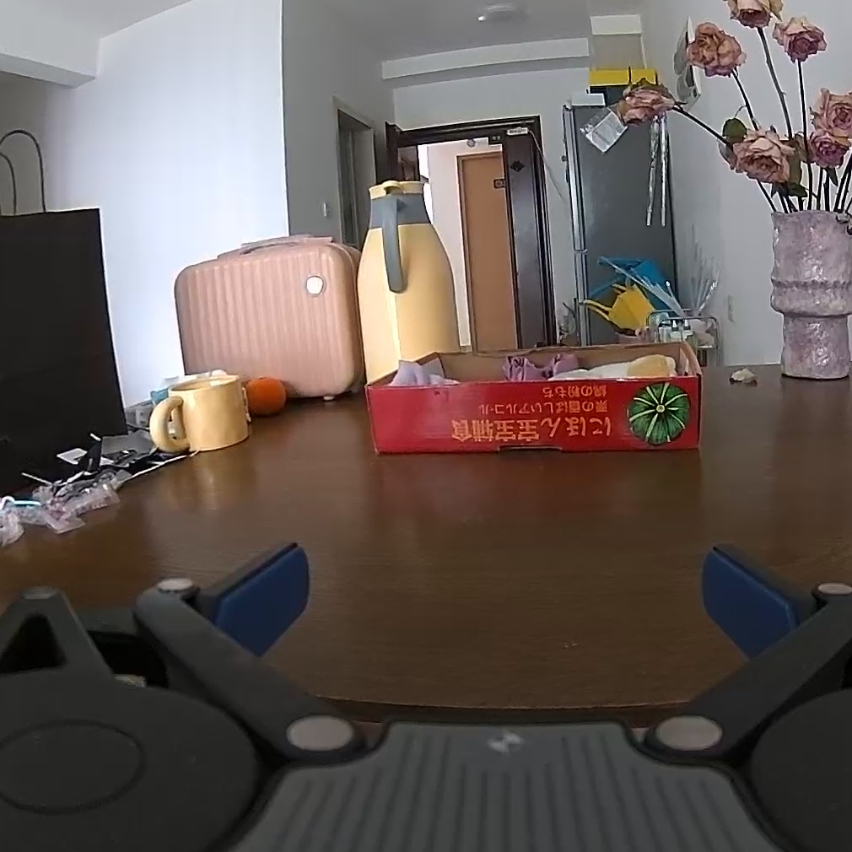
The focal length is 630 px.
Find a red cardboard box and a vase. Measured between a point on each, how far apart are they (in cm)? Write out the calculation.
Red cardboard box: at (485, 411), depth ≈ 60.0 cm
Vase: at (812, 243), depth ≈ 77.4 cm
Difference in the image plane ≈ 49.6 cm
Depth difference = 77.4 − 60.0 = 17.4 cm
Total distance = √(difference in the image plane² + depth difference²) = √(49.6² + 17.4²) = 52.6 cm
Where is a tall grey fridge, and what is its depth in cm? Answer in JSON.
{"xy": [606, 182], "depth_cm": 324.9}
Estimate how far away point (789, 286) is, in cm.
81.4
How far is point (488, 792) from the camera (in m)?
0.05
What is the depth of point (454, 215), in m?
5.22
